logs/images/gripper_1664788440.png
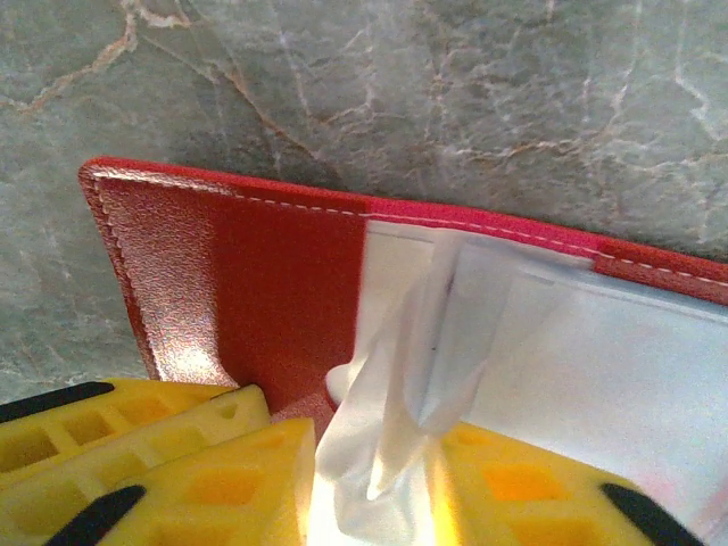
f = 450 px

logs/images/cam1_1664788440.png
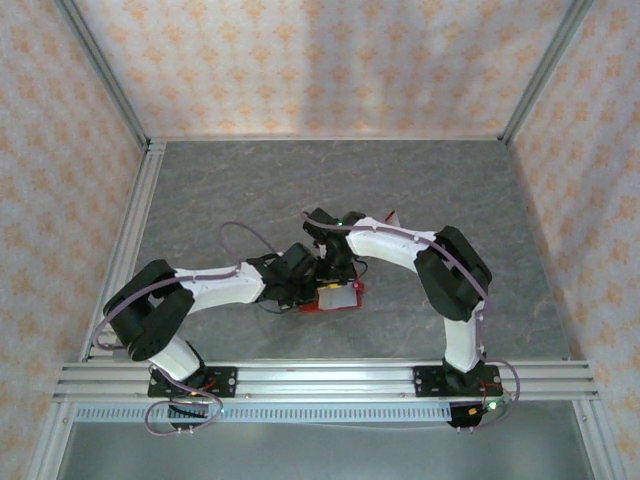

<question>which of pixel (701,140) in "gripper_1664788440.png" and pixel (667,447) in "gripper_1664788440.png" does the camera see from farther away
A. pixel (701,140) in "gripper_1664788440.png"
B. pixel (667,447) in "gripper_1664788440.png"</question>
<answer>B. pixel (667,447) in "gripper_1664788440.png"</answer>
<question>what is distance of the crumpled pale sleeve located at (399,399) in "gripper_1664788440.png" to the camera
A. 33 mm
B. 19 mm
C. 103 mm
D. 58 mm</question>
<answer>C. 103 mm</answer>
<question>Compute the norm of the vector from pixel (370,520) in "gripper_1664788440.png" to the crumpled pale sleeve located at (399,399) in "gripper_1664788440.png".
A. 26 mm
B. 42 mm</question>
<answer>B. 42 mm</answer>
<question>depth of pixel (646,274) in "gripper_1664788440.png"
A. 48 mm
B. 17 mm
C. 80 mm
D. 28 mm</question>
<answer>C. 80 mm</answer>
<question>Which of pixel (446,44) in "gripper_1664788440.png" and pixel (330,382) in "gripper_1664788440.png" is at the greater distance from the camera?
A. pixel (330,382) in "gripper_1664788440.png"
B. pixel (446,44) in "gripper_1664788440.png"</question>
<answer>A. pixel (330,382) in "gripper_1664788440.png"</answer>
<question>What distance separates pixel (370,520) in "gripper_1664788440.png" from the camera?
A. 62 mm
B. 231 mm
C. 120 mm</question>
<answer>C. 120 mm</answer>
